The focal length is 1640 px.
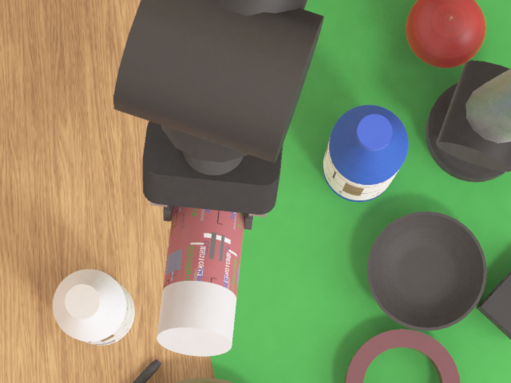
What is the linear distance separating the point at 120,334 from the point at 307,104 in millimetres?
294

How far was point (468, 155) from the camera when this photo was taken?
151.8 centimetres

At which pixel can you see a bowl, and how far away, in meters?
(426, 270), 1.599 meters

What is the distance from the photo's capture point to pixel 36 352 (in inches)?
62.80

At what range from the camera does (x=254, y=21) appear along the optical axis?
1103 mm

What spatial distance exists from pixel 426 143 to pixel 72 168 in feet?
1.147

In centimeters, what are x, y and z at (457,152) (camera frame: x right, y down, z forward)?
(18.7, -3.6, 152.7)

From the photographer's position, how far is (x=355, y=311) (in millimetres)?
1598

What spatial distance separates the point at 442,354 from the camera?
156.9 centimetres

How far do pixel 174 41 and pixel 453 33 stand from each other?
0.528 m

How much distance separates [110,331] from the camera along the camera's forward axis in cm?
146.8

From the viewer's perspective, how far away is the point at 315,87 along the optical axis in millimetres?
1625

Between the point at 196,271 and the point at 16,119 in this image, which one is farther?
the point at 16,119

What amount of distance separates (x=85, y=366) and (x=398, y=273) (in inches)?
12.49

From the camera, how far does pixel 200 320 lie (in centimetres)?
128.4

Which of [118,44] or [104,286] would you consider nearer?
[104,286]

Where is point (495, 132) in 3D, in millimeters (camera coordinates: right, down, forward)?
(210, -52, 1438)

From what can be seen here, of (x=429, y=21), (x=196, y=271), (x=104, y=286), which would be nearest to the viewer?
(x=196, y=271)
